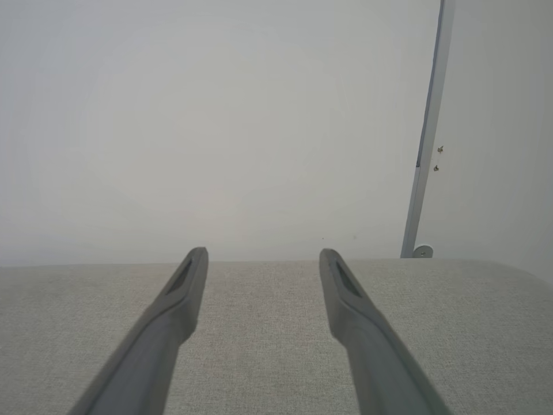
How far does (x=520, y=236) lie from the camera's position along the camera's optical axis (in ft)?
2.18

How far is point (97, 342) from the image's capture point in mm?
291

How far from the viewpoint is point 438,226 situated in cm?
65.1

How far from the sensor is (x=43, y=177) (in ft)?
1.81

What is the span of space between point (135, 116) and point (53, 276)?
0.32 metres

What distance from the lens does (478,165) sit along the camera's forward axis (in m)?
0.61

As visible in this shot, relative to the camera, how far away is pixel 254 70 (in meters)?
0.52

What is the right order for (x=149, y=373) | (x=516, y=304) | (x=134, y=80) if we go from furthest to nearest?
1. (x=134, y=80)
2. (x=516, y=304)
3. (x=149, y=373)

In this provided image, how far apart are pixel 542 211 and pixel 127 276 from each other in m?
0.86

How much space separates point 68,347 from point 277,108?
48.3 centimetres

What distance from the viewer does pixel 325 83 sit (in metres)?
0.54

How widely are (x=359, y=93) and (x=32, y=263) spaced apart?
79.5 cm

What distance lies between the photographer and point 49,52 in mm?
484

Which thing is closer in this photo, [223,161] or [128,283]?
[128,283]

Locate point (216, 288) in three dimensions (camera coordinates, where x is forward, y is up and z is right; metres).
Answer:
(0.382, -0.112, -0.083)

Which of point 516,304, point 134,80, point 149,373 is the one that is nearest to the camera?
point 149,373

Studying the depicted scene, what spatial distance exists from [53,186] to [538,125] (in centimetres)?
98.6

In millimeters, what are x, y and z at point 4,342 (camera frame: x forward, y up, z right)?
(297, -159, -322)

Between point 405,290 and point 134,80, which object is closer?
point 405,290

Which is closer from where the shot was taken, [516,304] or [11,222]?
[516,304]

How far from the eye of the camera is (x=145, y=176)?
0.57 m

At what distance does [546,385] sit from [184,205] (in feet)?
1.90

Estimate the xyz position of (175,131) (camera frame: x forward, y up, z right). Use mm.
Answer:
(544, 144, -192)
